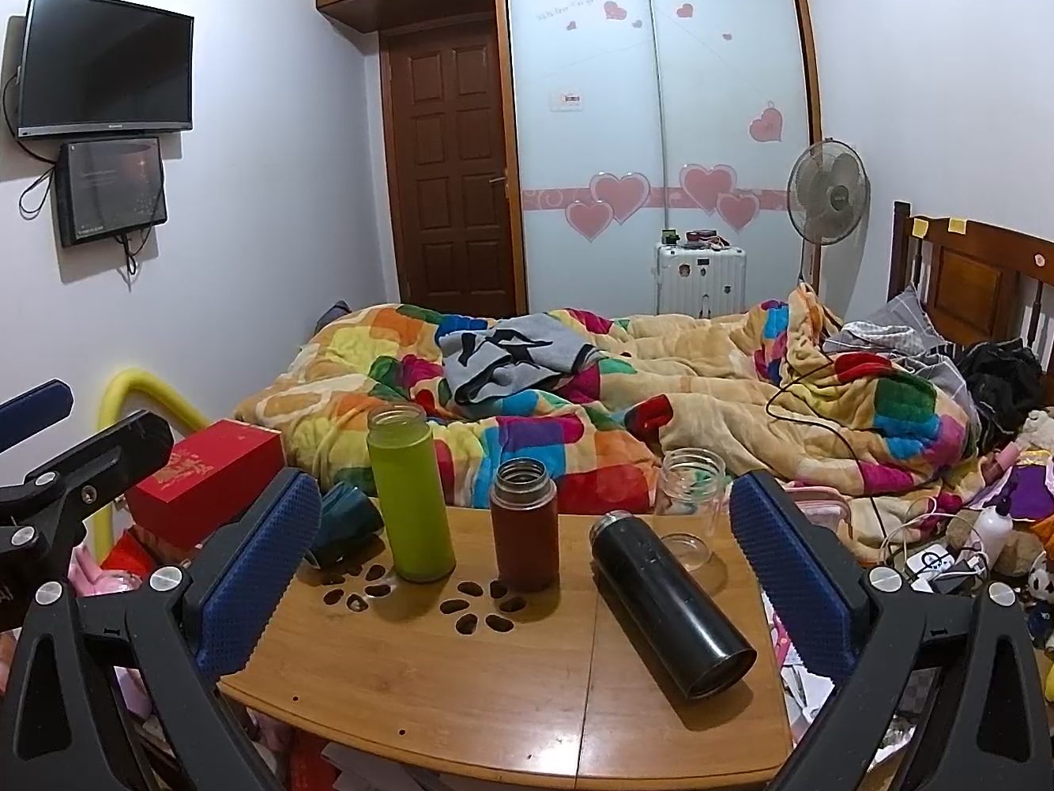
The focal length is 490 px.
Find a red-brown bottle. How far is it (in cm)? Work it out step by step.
Location: (526, 524)
Edge pixels: (492, 527), (558, 524)
Span in pixels = sqrt((558 - 492)^2 + (527 - 524)^2) = 66 px
True span ≈ 5.8 cm
Distance from the camera = focal length * true span / span in pixels = 490 * 5.8 / 66 = 43.1 cm
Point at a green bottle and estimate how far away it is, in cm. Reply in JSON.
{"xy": [410, 494], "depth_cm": 41.4}
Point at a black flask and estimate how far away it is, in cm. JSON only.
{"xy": [671, 604], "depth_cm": 33.2}
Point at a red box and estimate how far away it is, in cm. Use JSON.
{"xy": [216, 478], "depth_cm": 61.9}
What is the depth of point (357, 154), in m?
2.804
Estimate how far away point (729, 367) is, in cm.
108.0
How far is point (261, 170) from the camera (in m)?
1.862
